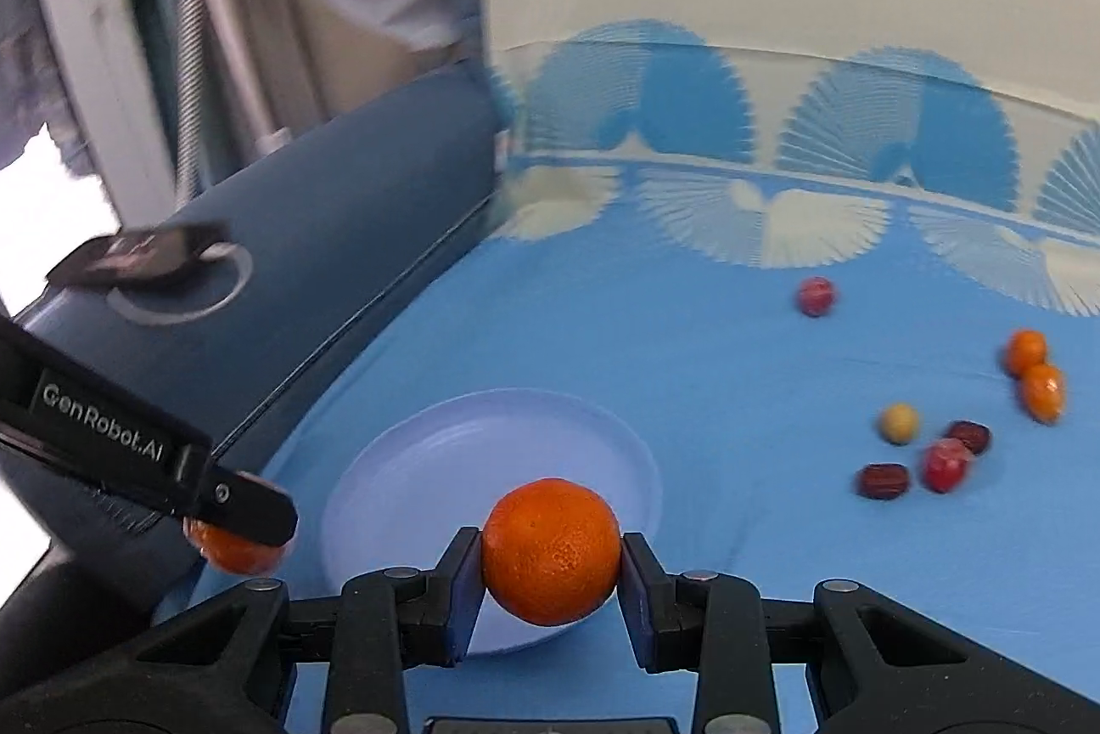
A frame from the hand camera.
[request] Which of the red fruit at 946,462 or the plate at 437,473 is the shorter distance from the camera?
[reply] the red fruit
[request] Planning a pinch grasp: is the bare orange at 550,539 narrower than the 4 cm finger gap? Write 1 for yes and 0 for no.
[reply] 1
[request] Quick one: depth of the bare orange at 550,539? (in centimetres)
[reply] roughly 12.5 cm
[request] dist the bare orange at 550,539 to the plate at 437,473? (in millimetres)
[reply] roughly 288 mm
